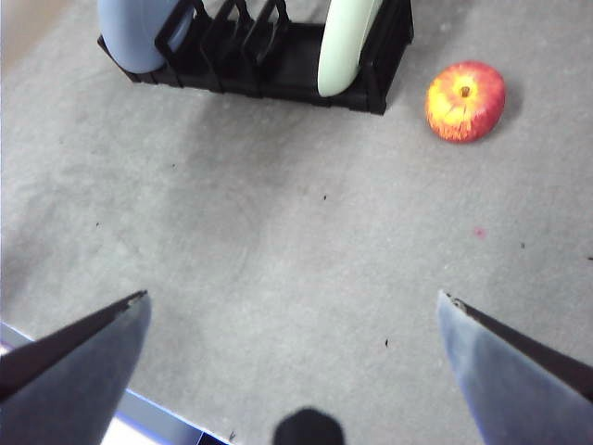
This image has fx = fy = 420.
(1) Camera distance of the spot at x=238, y=38? Report lengths in millimeters.
Solution: 576 millimetres
(2) Which of the apple or the spot at x=384, y=69 is the shorter distance from the camera?
Solution: The apple
(3) Could you estimate how far the spot at x=209, y=296 is from the camera? Report lengths in millimeters.
Solution: 444 millimetres
(4) Locate the black rack and estimate the distance from the camera (millimeters).
Solution: x=258, y=52, 534 millimetres
